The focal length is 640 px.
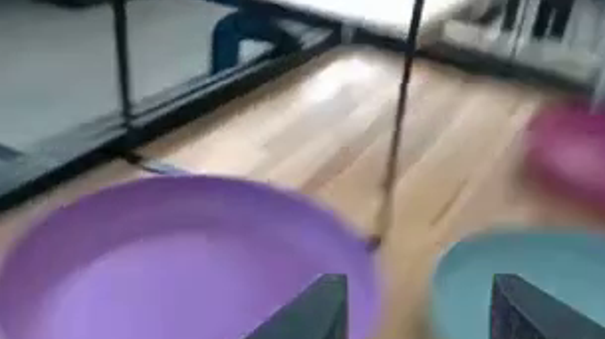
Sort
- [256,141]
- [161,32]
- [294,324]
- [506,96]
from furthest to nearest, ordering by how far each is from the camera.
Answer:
[161,32] > [506,96] > [256,141] > [294,324]

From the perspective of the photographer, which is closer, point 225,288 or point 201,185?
point 225,288

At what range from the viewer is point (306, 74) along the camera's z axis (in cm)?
68.9

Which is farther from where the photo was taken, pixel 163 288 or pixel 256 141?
pixel 256 141

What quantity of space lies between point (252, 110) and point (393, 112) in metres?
0.135

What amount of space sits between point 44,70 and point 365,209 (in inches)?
102.77

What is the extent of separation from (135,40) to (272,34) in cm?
264.4

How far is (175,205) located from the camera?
1.358 ft

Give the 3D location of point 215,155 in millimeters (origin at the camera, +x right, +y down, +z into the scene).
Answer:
(-66, -10, 508)

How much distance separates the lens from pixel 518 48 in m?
0.794

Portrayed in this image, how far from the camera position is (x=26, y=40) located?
3.059 m

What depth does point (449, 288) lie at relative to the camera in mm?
370

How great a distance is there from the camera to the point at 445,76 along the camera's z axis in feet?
2.407

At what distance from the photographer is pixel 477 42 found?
0.788m

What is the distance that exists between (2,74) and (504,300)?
2910 mm

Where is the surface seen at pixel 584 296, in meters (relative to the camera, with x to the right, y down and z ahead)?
(0.176, 0.079, 0.382)

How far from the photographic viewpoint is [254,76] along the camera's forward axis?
63.9cm

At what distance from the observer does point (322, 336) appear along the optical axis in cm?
7.9

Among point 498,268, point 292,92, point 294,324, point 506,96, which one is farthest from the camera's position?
point 506,96

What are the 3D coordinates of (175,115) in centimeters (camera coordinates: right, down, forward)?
(-10.1, -4.3, 53.9)

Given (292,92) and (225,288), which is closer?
(225,288)

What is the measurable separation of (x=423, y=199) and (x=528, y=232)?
0.087 metres

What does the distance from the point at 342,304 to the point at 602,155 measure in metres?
0.554
